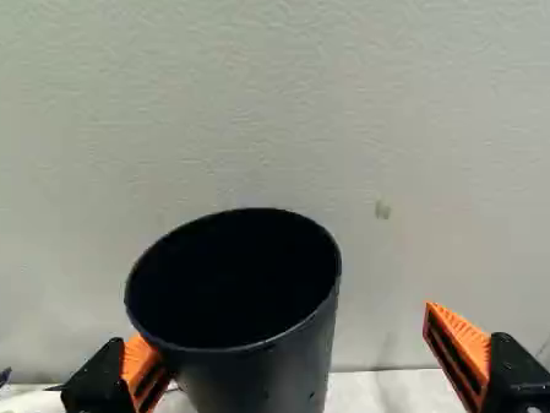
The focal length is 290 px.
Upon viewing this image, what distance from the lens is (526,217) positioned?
159 millimetres

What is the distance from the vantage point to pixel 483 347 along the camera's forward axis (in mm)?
117

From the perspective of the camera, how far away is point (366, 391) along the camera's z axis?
22.2 centimetres

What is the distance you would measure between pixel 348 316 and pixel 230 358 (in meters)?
0.142

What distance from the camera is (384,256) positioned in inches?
7.12

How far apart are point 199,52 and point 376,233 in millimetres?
129

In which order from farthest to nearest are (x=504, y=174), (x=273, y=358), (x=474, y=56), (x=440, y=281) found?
(x=440, y=281) > (x=504, y=174) > (x=474, y=56) > (x=273, y=358)

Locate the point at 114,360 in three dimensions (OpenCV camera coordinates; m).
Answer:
(-0.063, 0.061, 0.116)

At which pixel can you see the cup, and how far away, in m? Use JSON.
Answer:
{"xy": [272, 395], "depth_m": 0.108}

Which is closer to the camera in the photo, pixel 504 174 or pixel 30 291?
pixel 504 174

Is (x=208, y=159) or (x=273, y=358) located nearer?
(x=273, y=358)

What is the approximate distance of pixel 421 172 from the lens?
153 millimetres

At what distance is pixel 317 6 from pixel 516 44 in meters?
0.087

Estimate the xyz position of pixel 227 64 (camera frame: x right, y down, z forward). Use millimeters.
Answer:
(-20, -61, 140)

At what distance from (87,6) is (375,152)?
0.138 meters

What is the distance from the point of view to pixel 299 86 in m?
0.141

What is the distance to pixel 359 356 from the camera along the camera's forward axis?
230 mm

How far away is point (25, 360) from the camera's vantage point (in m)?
0.258
